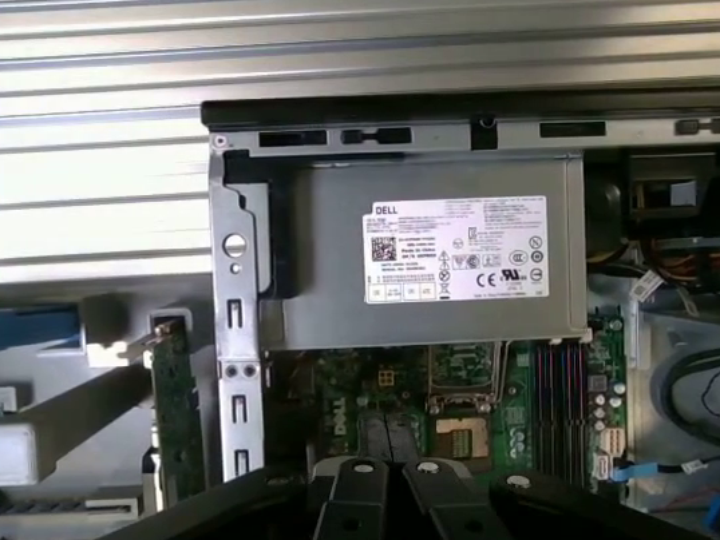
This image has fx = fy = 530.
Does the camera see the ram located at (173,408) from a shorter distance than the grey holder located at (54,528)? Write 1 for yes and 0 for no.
1
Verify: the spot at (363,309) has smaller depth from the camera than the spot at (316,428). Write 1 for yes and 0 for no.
1
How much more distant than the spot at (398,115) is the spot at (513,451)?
Around 16.0cm
